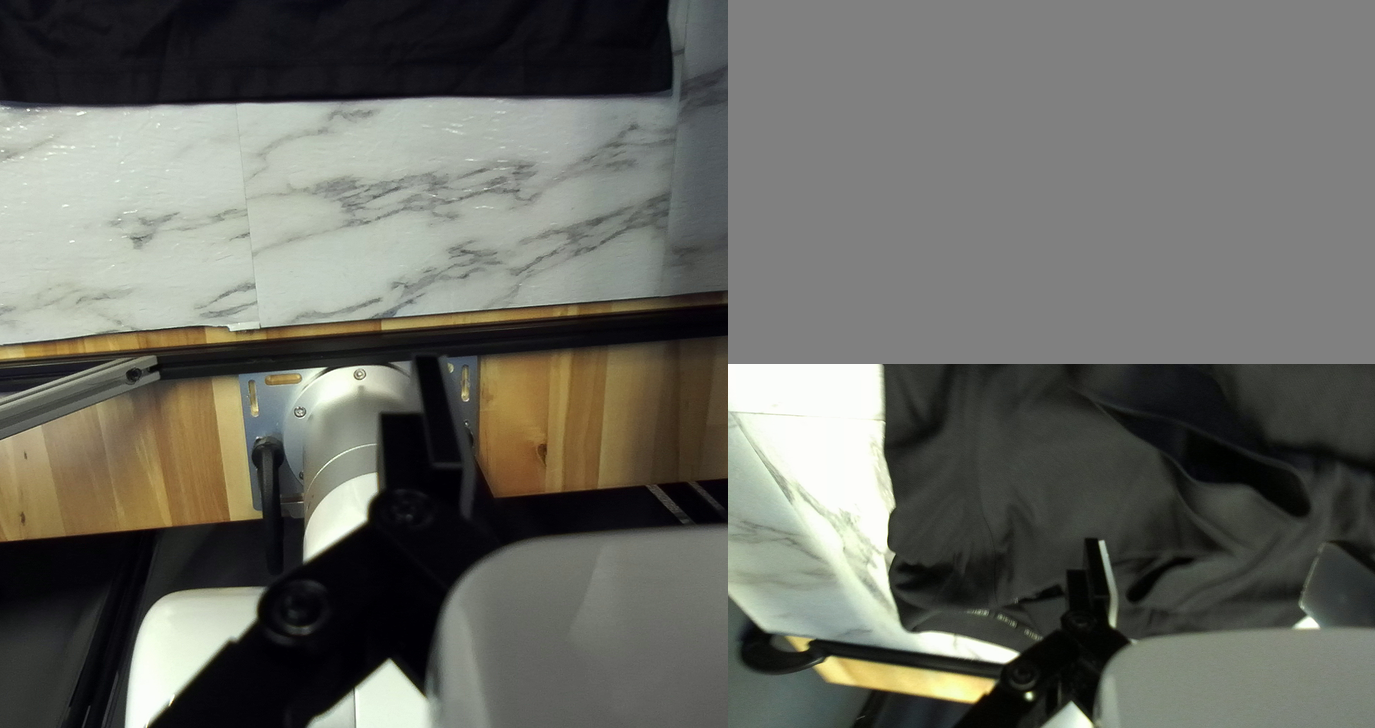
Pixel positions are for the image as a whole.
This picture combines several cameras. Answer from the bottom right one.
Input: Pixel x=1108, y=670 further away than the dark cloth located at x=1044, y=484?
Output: no
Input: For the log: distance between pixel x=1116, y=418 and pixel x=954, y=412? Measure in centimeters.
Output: 9.3 cm
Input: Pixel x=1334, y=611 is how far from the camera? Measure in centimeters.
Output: 13.0 cm
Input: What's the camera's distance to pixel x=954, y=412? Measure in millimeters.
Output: 211 mm
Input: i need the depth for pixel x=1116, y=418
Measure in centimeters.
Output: 19.8 cm
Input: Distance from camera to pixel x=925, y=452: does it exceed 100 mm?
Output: yes
